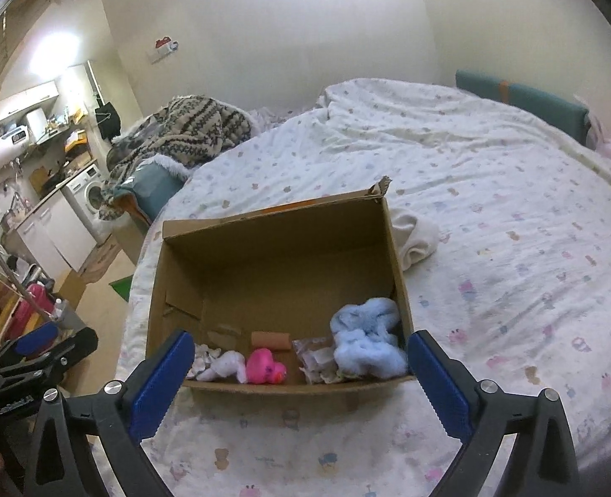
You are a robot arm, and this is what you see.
### What's the distance to the spot at (519, 257) from the camera position?
Options: 109.3 centimeters | 29.6 centimeters | 56.8 centimeters
29.6 centimeters

### Between the spot at (92, 259) and the spot at (461, 383), which is further from where the shot was taken?
Options: the spot at (92, 259) | the spot at (461, 383)
the spot at (92, 259)

### Along the optical axis, what's the offset from the spot at (269, 408) to the spot at (175, 144)?
Options: 24.2 centimeters | 44.7 centimeters
44.7 centimeters

